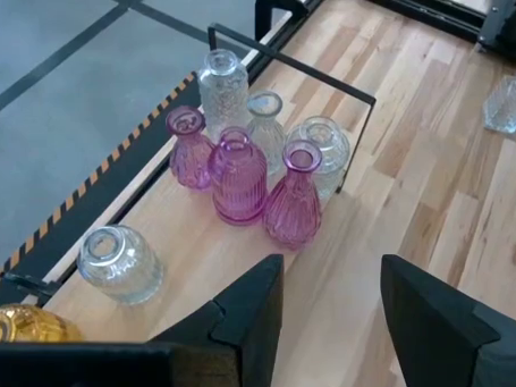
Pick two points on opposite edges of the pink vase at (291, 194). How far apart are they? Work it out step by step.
True span ≈ 5.1 cm
Edge pixels: (270, 194), (317, 194)
Span in pixels = 317 − 270 = 47 px
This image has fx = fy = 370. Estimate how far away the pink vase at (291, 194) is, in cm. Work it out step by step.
Distance from the camera = focal length × true span / span in pixels = 370 × 5.1 / 47 = 40.1 cm
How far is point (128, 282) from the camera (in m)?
0.341
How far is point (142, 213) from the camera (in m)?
0.433
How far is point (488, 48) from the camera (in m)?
0.688
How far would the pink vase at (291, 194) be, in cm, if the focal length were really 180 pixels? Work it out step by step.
Distance from the camera = focal length × true span / span in pixels = 180 × 5.1 / 47 = 19.5 cm
